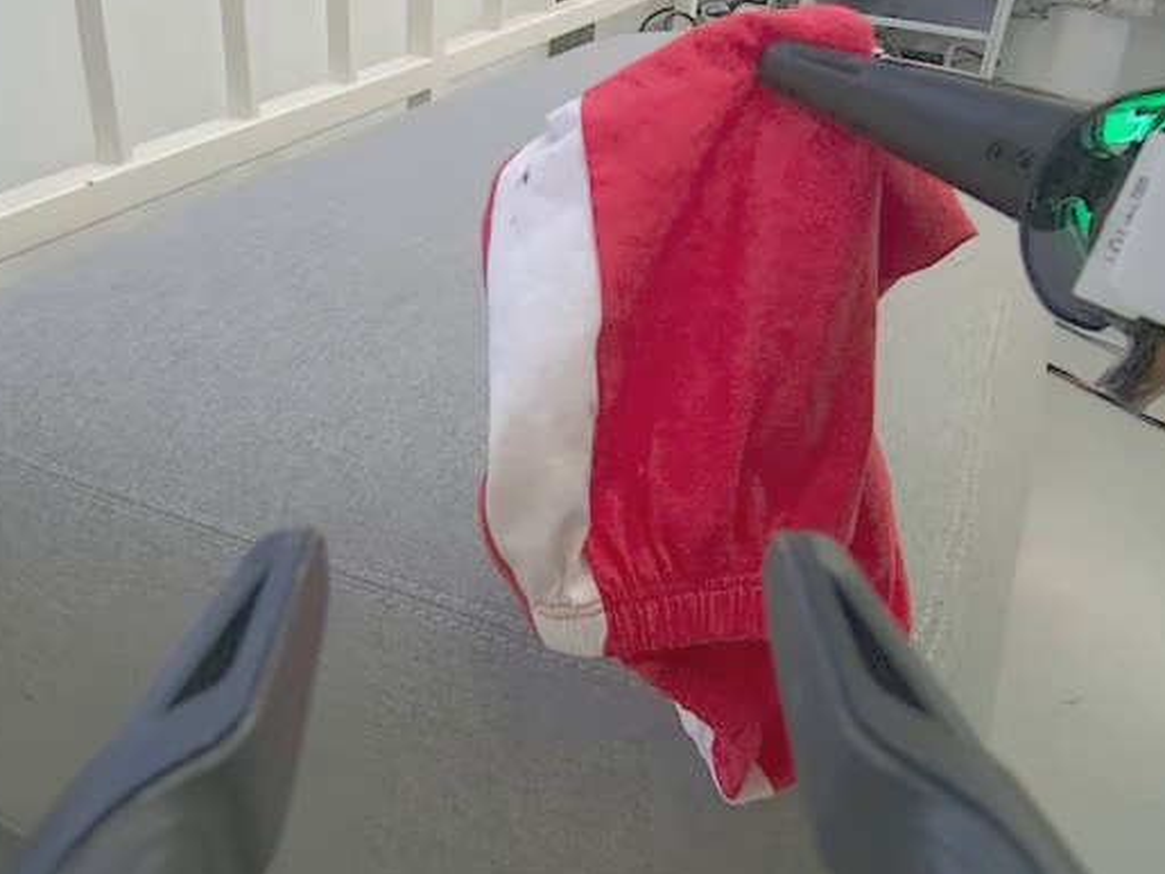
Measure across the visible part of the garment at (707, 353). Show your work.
Real span ≈ 16.0 cm
Opposite edges: (652, 684), (765, 12)
Span in pixels = √((765 − 652)² + (684 − 12)²) = 681 px
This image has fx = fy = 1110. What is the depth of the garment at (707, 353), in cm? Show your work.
Distance from the camera = focal length × real span ÷ span in pixels = 1110 × 16.0 ÷ 681 = 26.1 cm
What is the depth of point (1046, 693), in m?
0.87
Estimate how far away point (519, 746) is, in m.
0.39
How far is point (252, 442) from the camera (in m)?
0.45
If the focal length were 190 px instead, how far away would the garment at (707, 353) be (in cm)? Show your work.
Distance from the camera = focal length × real span ÷ span in pixels = 190 × 16.0 ÷ 681 = 4.5 cm
